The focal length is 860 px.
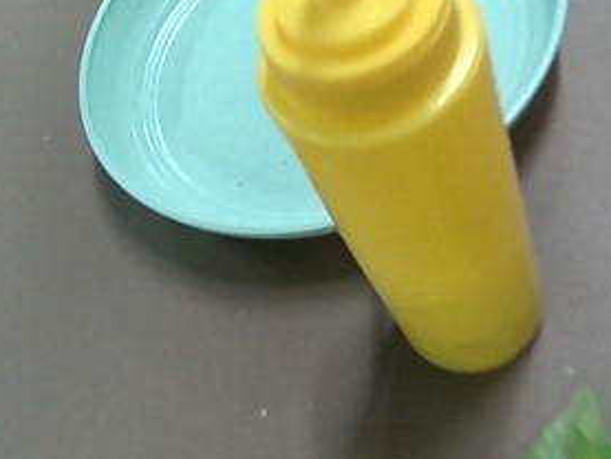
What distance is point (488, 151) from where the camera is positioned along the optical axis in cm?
19.3

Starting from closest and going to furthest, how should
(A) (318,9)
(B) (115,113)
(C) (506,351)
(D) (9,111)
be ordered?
(A) (318,9) → (C) (506,351) → (B) (115,113) → (D) (9,111)

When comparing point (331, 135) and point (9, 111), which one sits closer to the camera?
point (331, 135)

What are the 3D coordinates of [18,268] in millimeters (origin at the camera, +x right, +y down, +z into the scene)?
(-116, 16, 367)

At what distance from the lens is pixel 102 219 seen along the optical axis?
1.197ft

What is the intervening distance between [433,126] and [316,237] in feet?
0.517

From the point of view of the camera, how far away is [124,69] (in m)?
0.383

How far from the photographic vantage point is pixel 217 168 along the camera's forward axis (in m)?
0.349

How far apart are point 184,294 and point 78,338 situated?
0.045 metres

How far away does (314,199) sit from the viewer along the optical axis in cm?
32.1

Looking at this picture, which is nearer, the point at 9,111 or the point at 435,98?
the point at 435,98

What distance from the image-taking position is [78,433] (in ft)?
1.052

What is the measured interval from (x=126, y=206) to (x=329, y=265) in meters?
0.097

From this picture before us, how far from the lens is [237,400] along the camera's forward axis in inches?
12.04

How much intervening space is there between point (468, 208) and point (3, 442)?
0.214m

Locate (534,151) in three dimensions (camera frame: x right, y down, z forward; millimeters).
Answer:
(87, -30, 313)

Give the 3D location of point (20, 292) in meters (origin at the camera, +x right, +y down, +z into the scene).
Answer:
(-0.113, 0.025, 0.361)

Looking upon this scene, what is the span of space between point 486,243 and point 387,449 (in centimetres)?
9.4

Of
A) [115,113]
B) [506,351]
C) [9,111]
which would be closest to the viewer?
[506,351]

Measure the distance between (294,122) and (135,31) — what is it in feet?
0.770

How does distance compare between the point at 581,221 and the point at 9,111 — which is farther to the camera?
the point at 9,111

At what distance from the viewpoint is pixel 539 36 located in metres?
0.319

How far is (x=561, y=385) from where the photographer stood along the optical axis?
0.270 meters
